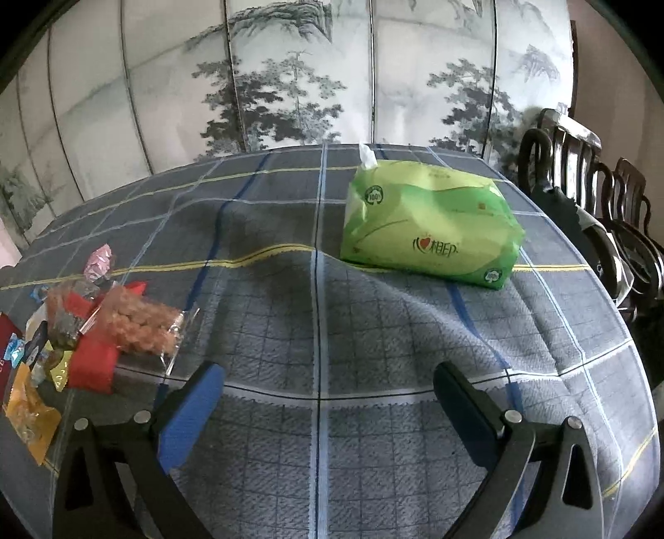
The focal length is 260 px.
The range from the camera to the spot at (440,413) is 0.12m.
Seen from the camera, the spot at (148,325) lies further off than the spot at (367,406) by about 0.02m.
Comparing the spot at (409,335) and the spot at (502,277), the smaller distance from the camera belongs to the spot at (409,335).
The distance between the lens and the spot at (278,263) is 0.20m.
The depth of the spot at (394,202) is 0.17m.
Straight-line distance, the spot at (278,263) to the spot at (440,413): 0.16m.
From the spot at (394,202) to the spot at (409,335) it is 0.09m.
